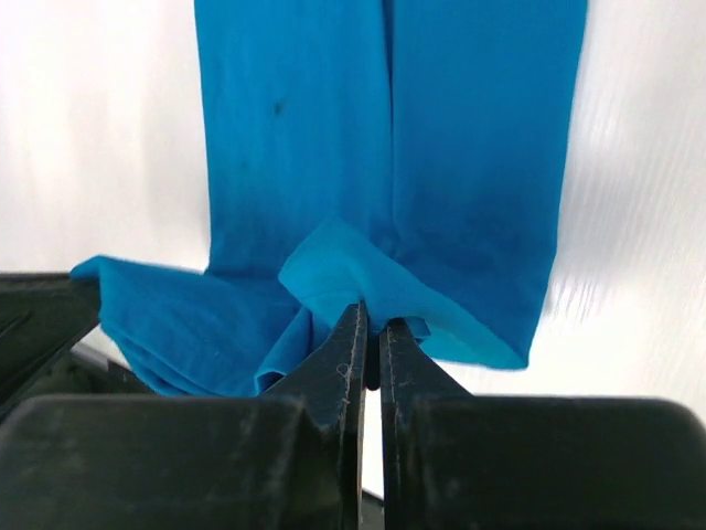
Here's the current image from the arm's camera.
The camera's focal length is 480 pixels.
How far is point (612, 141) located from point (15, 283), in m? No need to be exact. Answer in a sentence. A straight line from point (612, 141) to point (15, 283) would be 0.27 meters long.
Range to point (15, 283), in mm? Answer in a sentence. The z-distance from the camera to point (15, 283) is 215 millimeters.
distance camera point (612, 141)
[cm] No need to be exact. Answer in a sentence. Point (612, 141) sits 20 centimeters from the camera.
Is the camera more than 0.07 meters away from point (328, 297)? Yes.
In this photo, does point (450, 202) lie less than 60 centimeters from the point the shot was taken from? Yes.
